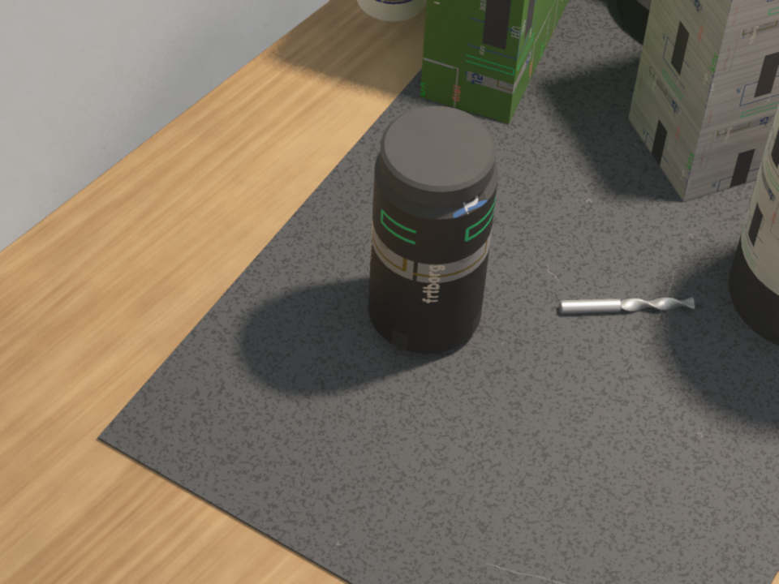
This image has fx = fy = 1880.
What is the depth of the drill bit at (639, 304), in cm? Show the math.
Real size ≈ 7.6 cm
Edges: (559, 307), (693, 302)
Size in the image = sqrt((693 - 559)^2 + (307 - 302)^2) = 134 px
Distance = focal length * real size / size in the image = 1880 * 7.6 / 134 = 106.6 cm
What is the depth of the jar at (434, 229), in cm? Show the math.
Real size ≈ 6.2 cm
Edges: (372, 226), (491, 233)
Size in the image = sqrt((491 - 372)^2 + (233 - 226)^2) = 119 px
Distance = focal length * real size / size in the image = 1880 * 6.2 / 119 = 97.9 cm
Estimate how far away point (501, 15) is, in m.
1.08
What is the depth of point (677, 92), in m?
1.08
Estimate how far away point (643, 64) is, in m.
1.11
